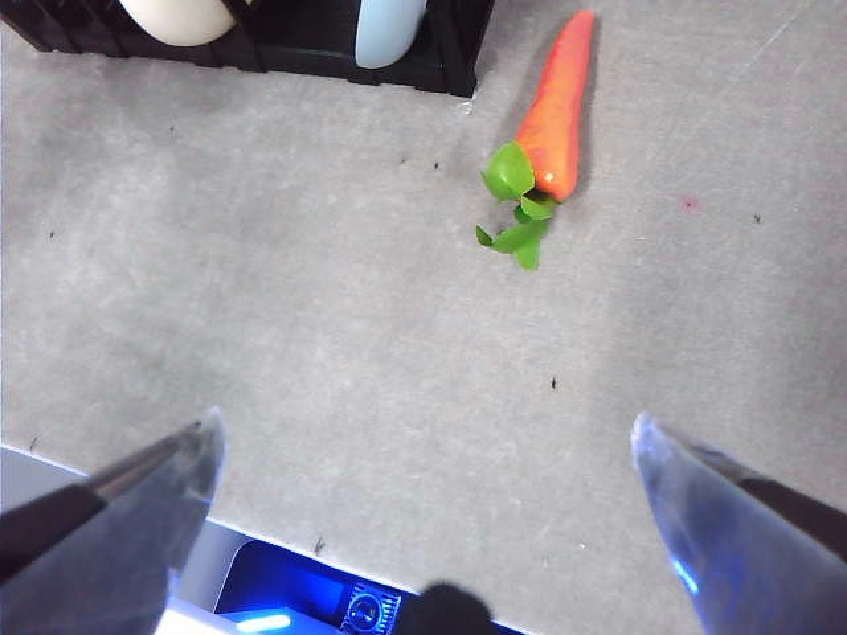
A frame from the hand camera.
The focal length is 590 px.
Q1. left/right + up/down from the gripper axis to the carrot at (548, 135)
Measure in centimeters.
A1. 6.8 cm to the right, 4.4 cm up

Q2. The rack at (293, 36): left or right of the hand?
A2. Left

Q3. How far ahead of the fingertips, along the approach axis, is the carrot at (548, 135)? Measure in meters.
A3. 0.248 m

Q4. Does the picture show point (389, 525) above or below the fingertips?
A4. Below

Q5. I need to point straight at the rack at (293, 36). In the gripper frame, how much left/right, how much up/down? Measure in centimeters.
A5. 10.1 cm to the left, 10.4 cm up

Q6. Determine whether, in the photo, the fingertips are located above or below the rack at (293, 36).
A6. Below

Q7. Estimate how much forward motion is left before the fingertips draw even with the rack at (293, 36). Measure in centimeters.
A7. 36.1 cm

